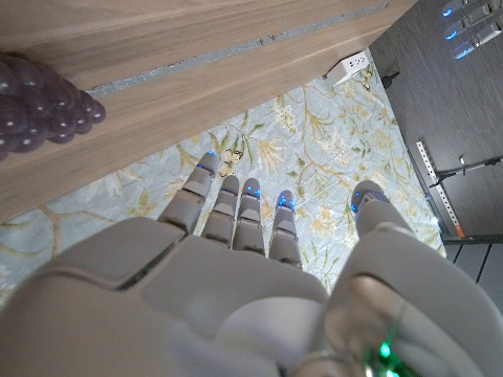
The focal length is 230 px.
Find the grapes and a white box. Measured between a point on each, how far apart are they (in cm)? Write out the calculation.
Grapes: at (0, 110), depth ~ 13.3 cm
White box: at (351, 68), depth ~ 73.1 cm
Offset across the image ~ 51.0 cm
Depth offset = 73.1 - 13.3 = 59.8 cm
Straight-line distance = sqrt(offset across the image**2 + depth offset**2) = sqrt(51.0**2 + 59.8**2) = 78.6 cm
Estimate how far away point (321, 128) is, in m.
0.741
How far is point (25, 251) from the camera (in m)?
0.375
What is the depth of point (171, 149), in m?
0.507
